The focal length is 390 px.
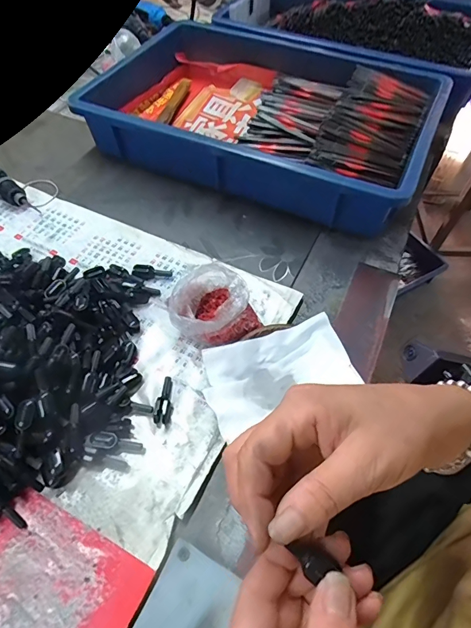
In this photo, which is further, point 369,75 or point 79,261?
point 369,75

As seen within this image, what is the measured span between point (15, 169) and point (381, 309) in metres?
0.513

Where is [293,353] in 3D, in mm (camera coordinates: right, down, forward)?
(54, 37, 359)

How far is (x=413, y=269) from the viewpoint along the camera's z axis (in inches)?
48.33

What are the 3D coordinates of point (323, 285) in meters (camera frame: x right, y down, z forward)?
(0.095, -0.031, 0.423)

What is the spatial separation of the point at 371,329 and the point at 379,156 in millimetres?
211

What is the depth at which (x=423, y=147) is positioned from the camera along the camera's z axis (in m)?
0.435

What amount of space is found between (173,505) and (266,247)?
28.7 centimetres

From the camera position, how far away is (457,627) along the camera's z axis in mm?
251

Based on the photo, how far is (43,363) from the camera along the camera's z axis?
329 millimetres

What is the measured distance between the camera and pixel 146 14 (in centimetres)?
73.8

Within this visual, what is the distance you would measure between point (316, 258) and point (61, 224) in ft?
1.015

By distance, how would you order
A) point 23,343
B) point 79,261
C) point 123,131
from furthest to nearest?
point 123,131, point 79,261, point 23,343

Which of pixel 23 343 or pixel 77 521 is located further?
pixel 23 343

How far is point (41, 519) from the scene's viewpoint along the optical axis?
0.294 metres

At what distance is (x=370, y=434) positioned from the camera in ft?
0.641

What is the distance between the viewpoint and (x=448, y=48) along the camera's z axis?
0.683 metres

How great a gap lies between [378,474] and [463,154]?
4.742 feet

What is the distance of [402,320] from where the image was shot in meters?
1.154

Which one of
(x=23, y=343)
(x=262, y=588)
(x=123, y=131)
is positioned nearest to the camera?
(x=262, y=588)

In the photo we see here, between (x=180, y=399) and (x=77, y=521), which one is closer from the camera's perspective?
(x=77, y=521)

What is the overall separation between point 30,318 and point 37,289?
3.4 centimetres

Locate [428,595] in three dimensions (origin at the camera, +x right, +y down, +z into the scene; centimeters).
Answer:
(15.4, 22.5, 31.2)
